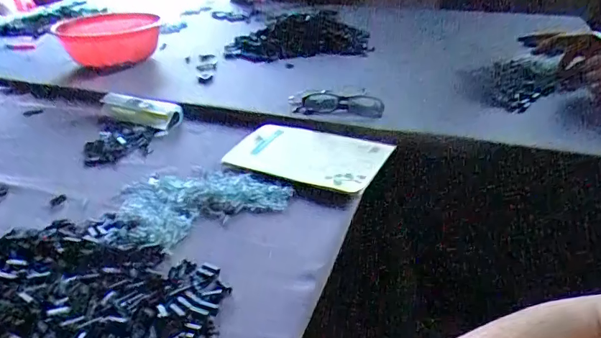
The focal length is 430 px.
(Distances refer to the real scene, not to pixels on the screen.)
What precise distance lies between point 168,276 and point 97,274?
71mm

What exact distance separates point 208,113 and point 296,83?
0.355 meters

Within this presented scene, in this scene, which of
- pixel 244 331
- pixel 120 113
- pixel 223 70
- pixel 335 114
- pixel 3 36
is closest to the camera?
pixel 244 331

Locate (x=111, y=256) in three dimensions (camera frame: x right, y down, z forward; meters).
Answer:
(-0.197, 0.091, 0.452)

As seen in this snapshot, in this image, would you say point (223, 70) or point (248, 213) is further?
point (223, 70)

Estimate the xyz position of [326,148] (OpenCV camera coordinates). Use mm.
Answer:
(39, -30, 641)

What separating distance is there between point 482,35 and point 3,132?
0.856 metres

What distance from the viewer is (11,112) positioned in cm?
85.9

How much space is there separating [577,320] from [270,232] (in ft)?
0.966

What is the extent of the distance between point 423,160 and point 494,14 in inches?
10.89

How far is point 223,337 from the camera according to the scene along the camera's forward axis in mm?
366

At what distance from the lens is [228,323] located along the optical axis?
378 millimetres

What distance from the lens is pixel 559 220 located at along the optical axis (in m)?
0.639

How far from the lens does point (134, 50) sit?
92.4cm

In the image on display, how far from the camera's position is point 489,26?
2.282 ft

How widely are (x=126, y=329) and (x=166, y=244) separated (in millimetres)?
113

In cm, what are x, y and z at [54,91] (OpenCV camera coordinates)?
(-52.4, -16.5, 92.6)

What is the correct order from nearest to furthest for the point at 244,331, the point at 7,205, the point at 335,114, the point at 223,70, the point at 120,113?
the point at 244,331
the point at 7,205
the point at 335,114
the point at 120,113
the point at 223,70

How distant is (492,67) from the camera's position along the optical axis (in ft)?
2.694

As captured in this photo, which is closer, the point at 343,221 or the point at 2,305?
the point at 2,305

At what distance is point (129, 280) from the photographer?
421 millimetres

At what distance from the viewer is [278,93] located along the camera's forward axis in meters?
1.108

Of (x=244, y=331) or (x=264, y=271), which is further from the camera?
(x=264, y=271)
